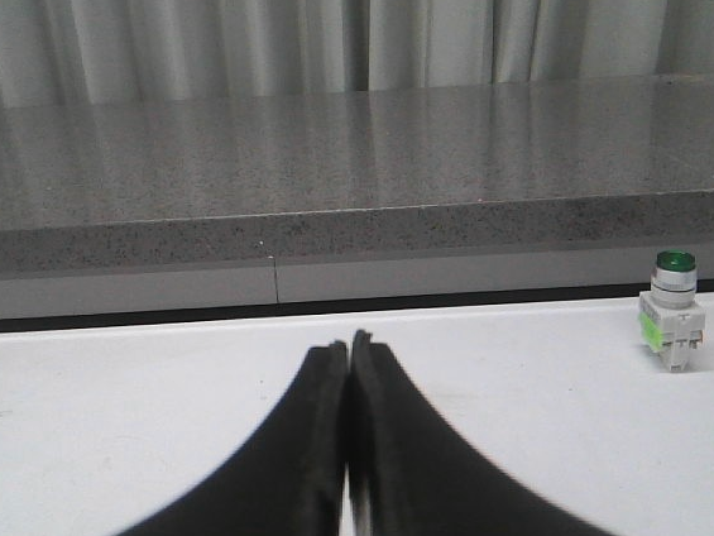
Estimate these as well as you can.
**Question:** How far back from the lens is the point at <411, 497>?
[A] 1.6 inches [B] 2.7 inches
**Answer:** [B] 2.7 inches

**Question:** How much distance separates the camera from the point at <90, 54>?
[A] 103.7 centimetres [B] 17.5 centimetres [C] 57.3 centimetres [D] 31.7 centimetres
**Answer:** [A] 103.7 centimetres

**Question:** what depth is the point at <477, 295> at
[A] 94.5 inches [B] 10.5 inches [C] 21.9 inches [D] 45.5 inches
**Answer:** [C] 21.9 inches

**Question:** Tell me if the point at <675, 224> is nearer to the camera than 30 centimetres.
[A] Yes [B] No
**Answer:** [B] No

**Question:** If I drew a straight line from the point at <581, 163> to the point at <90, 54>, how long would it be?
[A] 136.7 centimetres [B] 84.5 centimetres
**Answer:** [B] 84.5 centimetres

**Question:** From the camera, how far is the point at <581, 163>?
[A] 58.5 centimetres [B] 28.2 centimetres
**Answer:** [A] 58.5 centimetres

